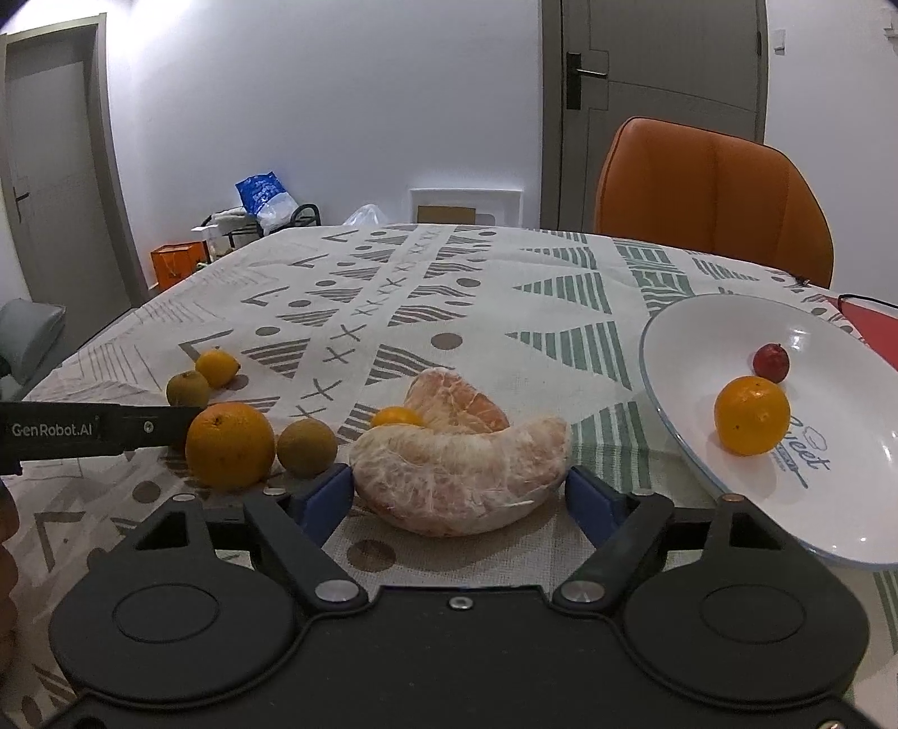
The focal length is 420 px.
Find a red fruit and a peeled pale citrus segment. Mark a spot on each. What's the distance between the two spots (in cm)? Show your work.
Red fruit: pixel (771, 360), depth ≈ 20.3 cm
Peeled pale citrus segment: pixel (431, 484), depth ≈ 12.8 cm
Gap across the image ≈ 20.2 cm
Depth gap = 20.3 − 12.8 = 7.5 cm
Total distance = √(gap across the image² + depth gap²) = √(20.2² + 7.5²) = 21.5 cm
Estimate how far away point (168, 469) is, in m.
0.175
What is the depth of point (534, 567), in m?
0.136
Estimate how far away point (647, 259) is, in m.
0.382
